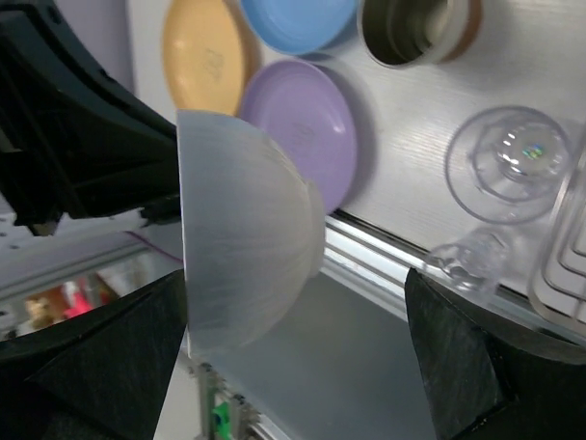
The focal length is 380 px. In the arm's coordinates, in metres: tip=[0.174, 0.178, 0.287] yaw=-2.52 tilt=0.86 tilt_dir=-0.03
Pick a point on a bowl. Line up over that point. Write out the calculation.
Bowl: pixel (245, 241)
Where the gripper would land: (516, 162)
Error right in the image ≈ -0.010 m
Error up in the image ≈ 0.017 m (measured parallel to the ground, though from here the point appears below the landing spot)
Image right, in the arm's axes = (cos(yaw), sin(yaw)) = (cos(-2.52), sin(-2.52)) = (-0.813, -0.582)
Image up, in the arm's axes = (-sin(yaw), cos(yaw)) = (0.582, -0.813)
Move = error right * image right + error up * image up = -0.010 * (-0.813, -0.582) + 0.017 * (0.582, -0.813) = (0.018, -0.008) m
Target = tip + move = (0.174, 0.178) + (0.018, -0.008) = (0.192, 0.170) m
Distance to move = sqrt(0.018^2 + (-0.008)^2) = 0.01970 m
Lined up already (within 0.02 m)? 0.01970 < 0.02, so yes
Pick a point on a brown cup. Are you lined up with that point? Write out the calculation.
Brown cup: pixel (418, 29)
Where the gripper would land: (516, 162)
Error right in the image ≈ -0.103 m
Error up in the image ≈ 0.111 m
Image right, in the arm's axes = (cos(yaw), sin(yaw)) = (cos(-2.52), sin(-2.52)) = (-0.813, -0.582)
Image up, in the arm's axes = (-sin(yaw), cos(yaw)) = (0.582, -0.813)
Move = error right * image right + error up * image up = -0.103 * (-0.813, -0.582) + 0.111 * (0.582, -0.813) = (0.148, -0.030) m
Target = tip + move = (0.174, 0.178) + (0.148, -0.030) = (0.322, 0.148) m
Distance to move = sqrt(0.148^2 + (-0.030)^2) = 0.151 m
Lined up (within 0.02 m)? 0.151 >= 0.02, so no
